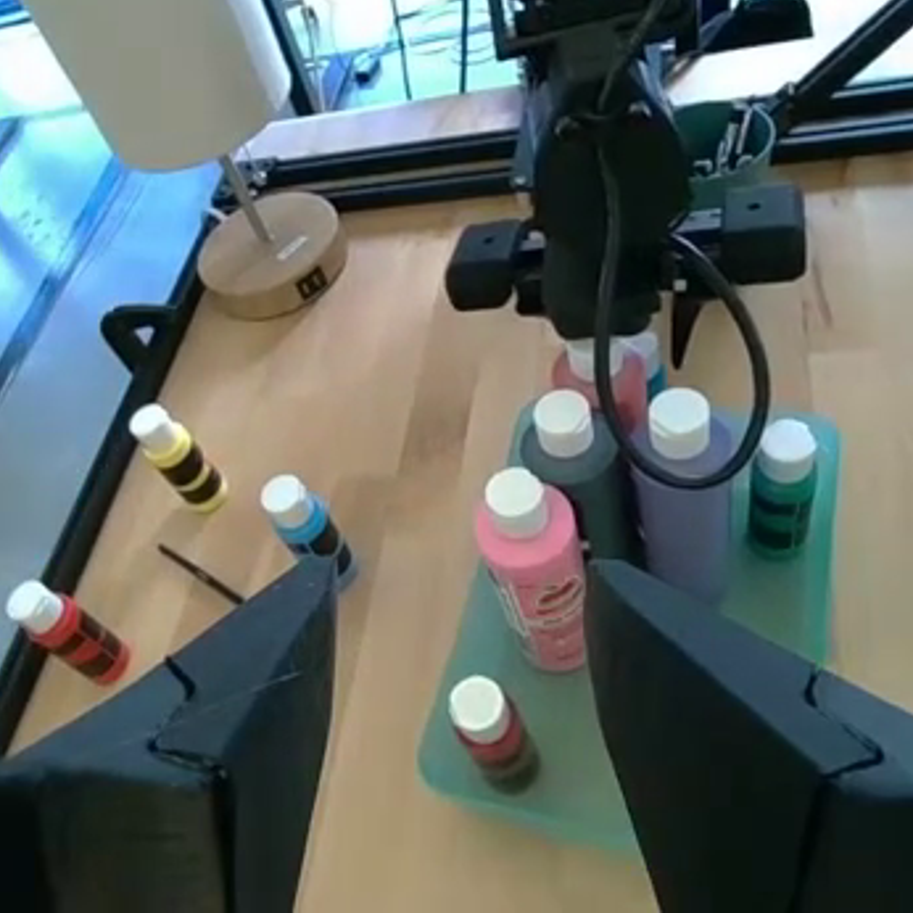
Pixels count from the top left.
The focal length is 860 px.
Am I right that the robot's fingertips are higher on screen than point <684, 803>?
yes
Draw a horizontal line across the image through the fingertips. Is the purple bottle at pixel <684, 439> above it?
yes
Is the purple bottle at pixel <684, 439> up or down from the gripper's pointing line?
down
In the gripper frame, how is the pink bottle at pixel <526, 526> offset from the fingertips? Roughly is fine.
57mm right, then 115mm down, then 264mm forward
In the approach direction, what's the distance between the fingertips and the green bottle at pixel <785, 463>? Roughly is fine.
~312mm
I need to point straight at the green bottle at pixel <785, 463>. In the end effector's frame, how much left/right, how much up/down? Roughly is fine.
197mm right, then 101mm down
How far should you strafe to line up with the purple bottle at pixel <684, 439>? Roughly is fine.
129mm right
